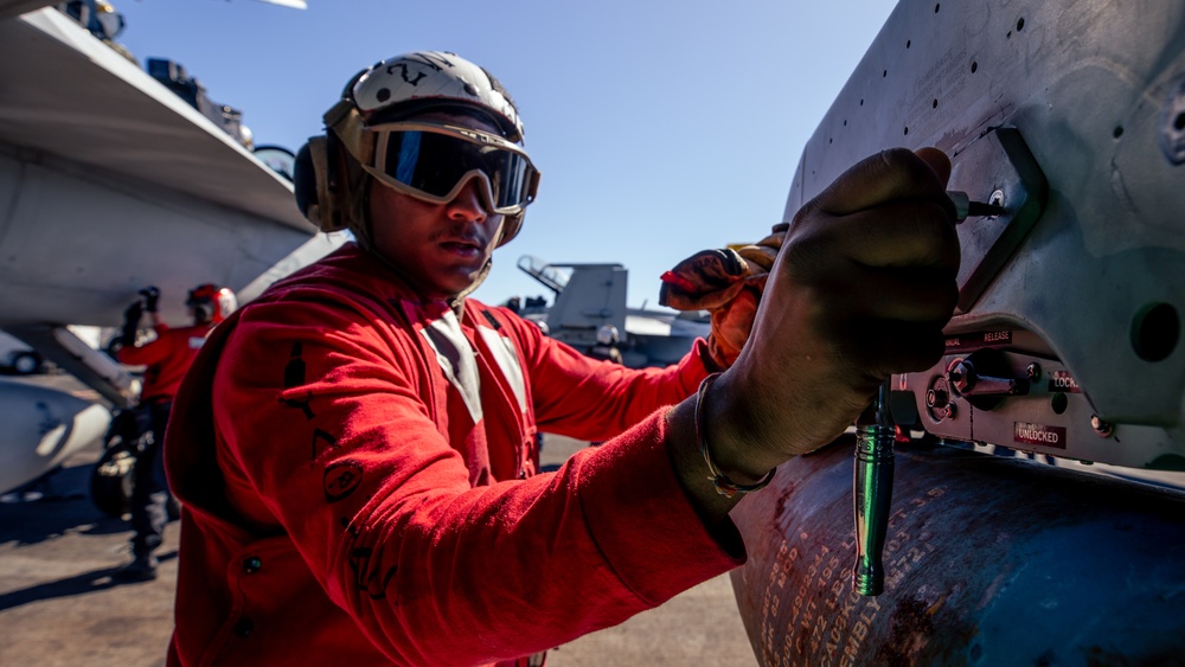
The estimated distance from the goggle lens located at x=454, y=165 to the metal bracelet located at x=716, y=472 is 54.4 cm.
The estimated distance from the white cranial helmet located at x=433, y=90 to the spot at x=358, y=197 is 15.7 cm.
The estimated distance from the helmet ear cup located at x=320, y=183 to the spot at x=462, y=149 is 19.3 cm.
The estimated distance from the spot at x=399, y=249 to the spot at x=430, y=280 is 5.1 cm.
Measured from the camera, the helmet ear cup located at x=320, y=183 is 88.2 cm away.
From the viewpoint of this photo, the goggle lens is 82.4 cm away.
